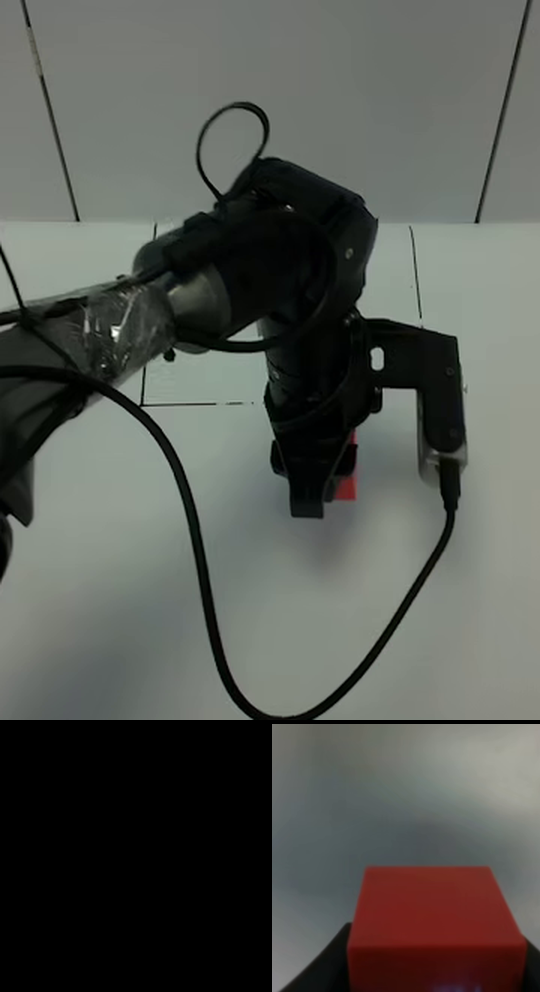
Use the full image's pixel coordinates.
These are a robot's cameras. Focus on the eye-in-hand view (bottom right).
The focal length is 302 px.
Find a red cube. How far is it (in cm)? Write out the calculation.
Location: (435, 924)
Opposite edges: (351, 929), (518, 929)
Size in pixels = 518 - 351 = 167 px
Actual size ≈ 4.6 cm
Distance = focal length × actual size / size in pixels = 302 × 4.6 / 167 = 8.3 cm
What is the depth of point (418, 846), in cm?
16.7
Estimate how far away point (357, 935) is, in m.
0.075
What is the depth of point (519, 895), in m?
0.180
